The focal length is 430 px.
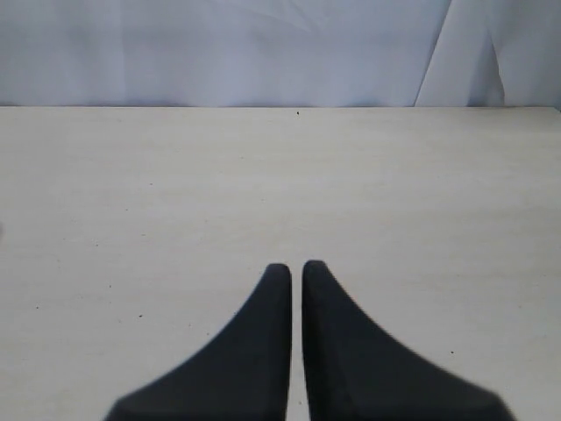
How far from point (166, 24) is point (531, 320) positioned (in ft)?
1.787

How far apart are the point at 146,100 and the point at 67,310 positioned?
0.392 metres

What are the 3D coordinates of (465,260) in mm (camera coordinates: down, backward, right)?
(65, -417, 178)

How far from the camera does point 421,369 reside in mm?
65

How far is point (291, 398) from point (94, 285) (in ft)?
0.617

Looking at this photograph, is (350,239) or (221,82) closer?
(350,239)

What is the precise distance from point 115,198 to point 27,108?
0.284 metres

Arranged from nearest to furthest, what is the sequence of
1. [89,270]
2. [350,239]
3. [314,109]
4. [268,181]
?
1. [89,270]
2. [350,239]
3. [268,181]
4. [314,109]

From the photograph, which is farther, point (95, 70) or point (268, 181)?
point (95, 70)

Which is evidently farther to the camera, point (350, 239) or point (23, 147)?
point (23, 147)

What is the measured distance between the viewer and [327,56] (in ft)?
2.141

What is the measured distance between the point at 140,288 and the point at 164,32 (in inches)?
15.09

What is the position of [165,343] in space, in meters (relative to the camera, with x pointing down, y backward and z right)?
(0.111, -0.321, -0.084)

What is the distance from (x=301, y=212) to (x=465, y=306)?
18.1 cm

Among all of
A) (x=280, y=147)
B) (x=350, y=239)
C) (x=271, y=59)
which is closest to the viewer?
(x=350, y=239)

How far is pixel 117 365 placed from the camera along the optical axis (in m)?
0.305

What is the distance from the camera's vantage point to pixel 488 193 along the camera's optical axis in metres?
0.518

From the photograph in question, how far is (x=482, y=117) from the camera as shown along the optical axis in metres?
0.705

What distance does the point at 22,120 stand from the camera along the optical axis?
60.1 cm

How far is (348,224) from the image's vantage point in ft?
1.479

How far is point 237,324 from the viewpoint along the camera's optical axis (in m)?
0.082

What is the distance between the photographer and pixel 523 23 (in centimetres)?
65.9

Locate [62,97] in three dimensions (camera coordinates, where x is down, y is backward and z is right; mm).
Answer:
(-139, -636, -316)
